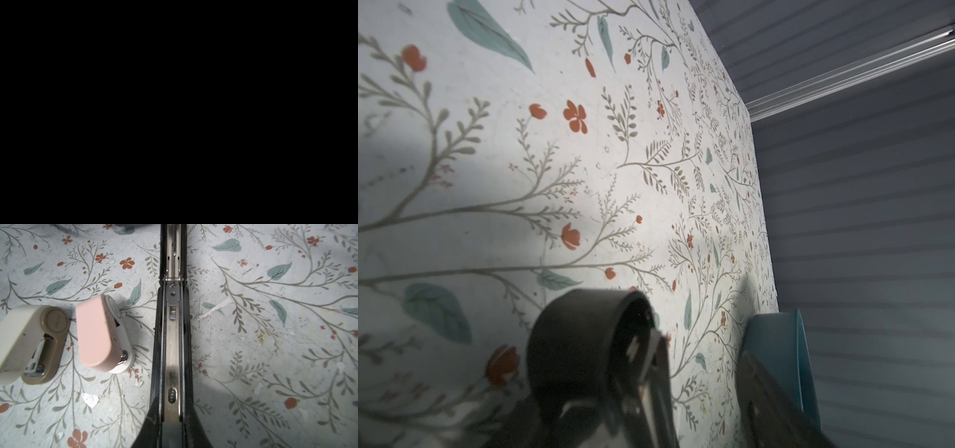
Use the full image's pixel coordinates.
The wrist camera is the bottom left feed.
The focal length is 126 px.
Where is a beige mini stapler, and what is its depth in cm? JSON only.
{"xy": [29, 344], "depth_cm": 9.9}
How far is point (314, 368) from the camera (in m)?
0.109
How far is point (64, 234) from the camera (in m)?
0.169
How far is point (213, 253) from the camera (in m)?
0.147
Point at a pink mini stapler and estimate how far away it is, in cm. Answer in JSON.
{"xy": [100, 334], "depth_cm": 8.6}
